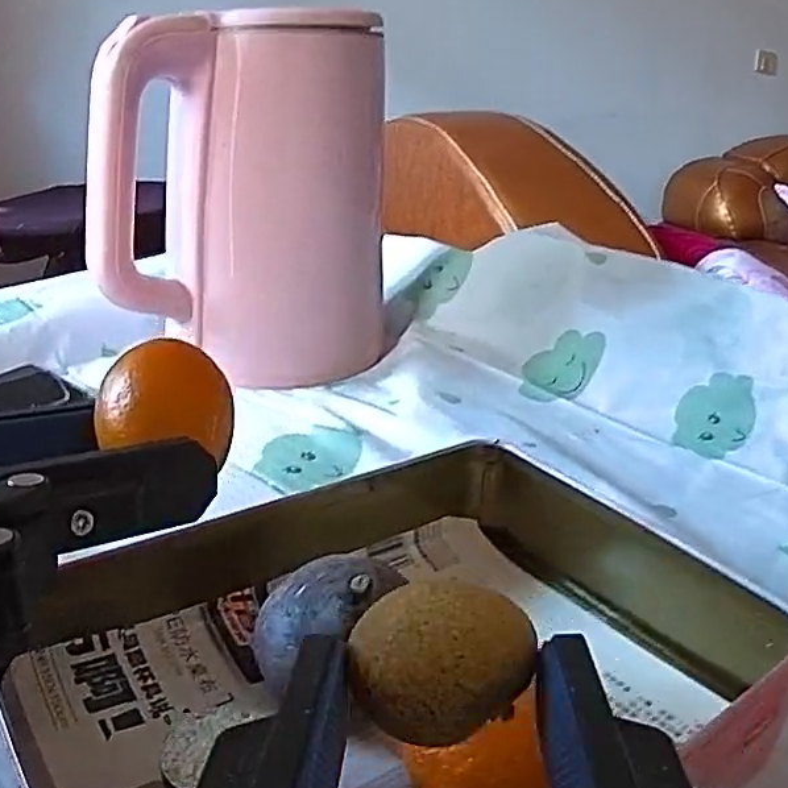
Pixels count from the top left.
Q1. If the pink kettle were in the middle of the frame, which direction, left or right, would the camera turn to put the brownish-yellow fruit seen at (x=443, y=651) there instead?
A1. right

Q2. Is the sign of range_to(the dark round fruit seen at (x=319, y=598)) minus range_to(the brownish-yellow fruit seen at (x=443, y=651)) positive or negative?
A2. positive

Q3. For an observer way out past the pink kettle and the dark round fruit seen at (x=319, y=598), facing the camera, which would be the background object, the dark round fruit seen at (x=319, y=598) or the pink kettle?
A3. the dark round fruit

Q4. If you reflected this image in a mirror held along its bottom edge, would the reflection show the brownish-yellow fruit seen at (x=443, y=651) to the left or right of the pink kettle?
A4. right

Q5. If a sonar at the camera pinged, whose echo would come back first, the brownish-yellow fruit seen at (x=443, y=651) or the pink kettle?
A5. the brownish-yellow fruit

